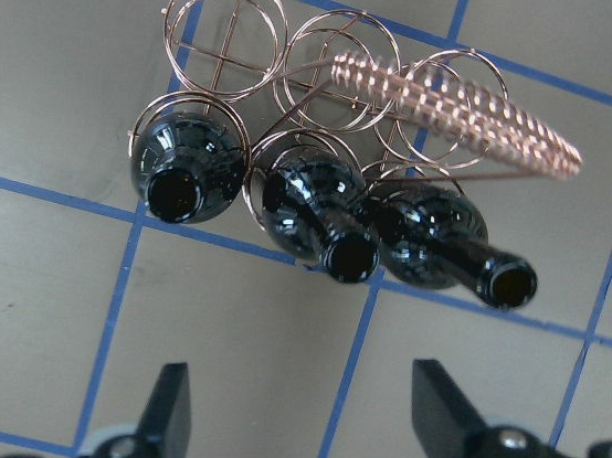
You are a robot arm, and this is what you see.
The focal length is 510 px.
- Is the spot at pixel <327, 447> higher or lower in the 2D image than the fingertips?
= lower
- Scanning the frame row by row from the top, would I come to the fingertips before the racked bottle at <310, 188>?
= no
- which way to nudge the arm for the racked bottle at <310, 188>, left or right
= right
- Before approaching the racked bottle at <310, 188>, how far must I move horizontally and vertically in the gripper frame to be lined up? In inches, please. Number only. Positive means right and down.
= (1, -2)
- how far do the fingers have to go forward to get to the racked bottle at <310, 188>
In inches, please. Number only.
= 6
